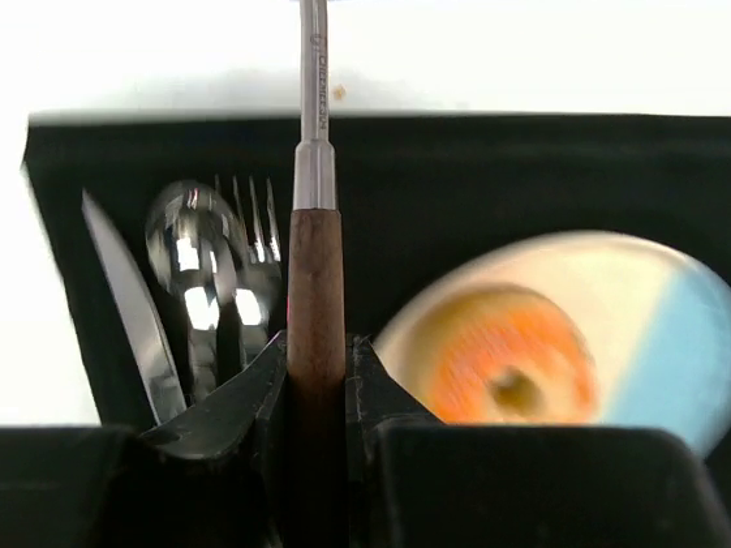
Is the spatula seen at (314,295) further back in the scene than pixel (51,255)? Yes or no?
No.
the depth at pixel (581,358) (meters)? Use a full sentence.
Pixel (581,358) is at a depth of 0.232 m.
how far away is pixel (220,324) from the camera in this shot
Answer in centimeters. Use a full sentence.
Pixel (220,324) sits 23.2 cm from the camera.
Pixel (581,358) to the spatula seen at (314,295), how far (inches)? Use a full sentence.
The distance separating pixel (581,358) and the spatula seen at (314,295) is roughly 6.7 in.
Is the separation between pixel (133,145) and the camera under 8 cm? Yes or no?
No.
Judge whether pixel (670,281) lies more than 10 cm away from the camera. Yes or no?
Yes.
